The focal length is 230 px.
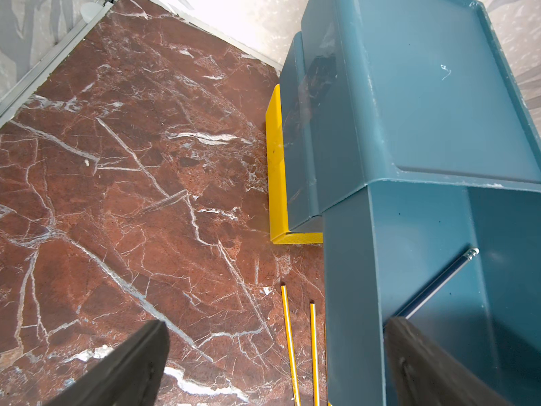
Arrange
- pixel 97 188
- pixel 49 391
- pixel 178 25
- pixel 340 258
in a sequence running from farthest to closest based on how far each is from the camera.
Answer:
pixel 178 25 → pixel 97 188 → pixel 49 391 → pixel 340 258

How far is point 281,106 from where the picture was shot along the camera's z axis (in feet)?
0.995

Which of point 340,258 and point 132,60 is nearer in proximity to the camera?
point 340,258

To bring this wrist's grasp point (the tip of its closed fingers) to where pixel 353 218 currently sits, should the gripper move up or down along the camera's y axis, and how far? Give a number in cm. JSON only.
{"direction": "up", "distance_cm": 4.0}

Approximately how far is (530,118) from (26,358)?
0.526m

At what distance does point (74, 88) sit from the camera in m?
0.321

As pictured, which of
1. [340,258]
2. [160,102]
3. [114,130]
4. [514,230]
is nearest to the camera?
[340,258]

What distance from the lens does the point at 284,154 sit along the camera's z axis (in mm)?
286

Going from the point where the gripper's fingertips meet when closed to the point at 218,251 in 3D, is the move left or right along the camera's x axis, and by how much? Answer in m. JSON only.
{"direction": "left", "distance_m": 0.072}

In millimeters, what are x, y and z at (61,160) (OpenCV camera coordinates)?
(-262, -49, 292)

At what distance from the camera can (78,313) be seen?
254mm

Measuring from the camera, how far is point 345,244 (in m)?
0.161

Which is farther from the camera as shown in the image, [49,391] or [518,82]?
[518,82]

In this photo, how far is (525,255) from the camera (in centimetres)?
20.1

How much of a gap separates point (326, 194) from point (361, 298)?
0.078 m

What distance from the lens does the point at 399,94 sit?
0.526 feet

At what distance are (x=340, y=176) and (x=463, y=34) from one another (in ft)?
0.638

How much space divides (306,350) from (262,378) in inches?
2.55

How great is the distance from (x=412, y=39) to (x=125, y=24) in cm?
42.4

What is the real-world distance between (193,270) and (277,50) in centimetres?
40.8

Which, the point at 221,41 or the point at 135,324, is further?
the point at 221,41

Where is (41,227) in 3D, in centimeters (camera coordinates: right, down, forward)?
(-26.1, 2.6, 26.7)

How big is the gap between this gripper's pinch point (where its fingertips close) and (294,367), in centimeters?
24.7

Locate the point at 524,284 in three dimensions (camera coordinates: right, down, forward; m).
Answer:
(0.229, 0.068, 0.199)

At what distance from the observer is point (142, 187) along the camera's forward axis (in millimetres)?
308

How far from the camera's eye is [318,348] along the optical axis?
0.311 m

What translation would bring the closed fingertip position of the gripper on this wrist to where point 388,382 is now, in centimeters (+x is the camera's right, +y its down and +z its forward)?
(5.9, 3.7, 2.1)
